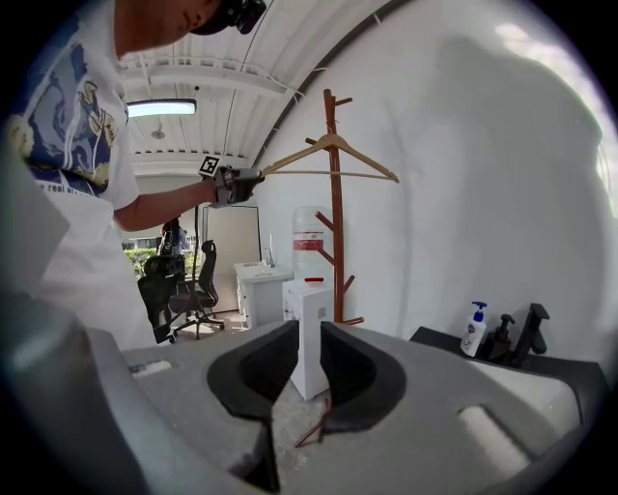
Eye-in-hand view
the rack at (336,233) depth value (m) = 0.45
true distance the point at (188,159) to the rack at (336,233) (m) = 3.43
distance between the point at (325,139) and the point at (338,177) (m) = 0.13
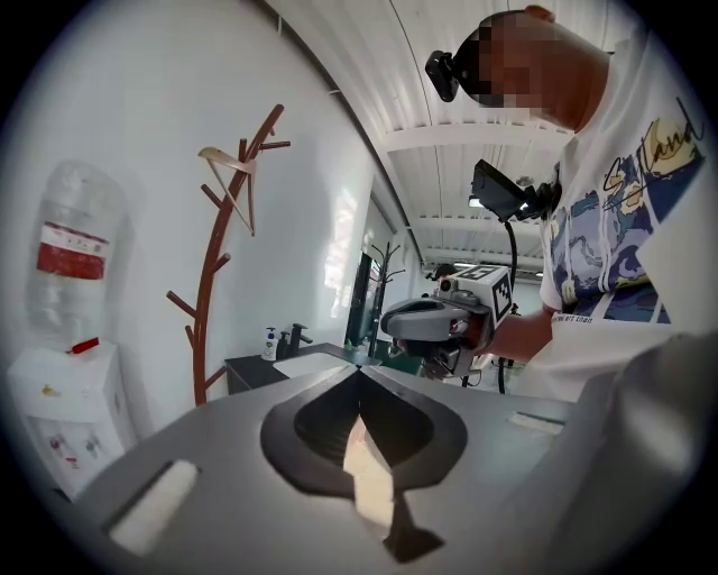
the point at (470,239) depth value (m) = 3.33
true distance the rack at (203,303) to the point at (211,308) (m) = 0.34
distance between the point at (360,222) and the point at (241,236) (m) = 1.16
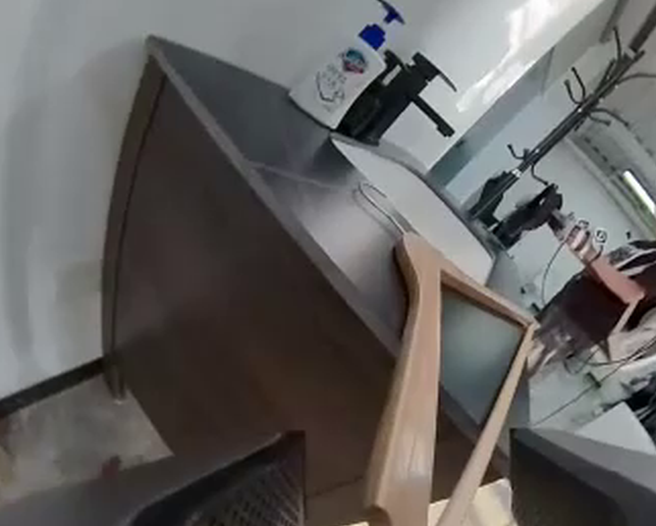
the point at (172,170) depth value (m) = 0.27
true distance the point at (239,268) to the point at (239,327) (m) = 0.05
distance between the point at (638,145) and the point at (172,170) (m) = 4.80
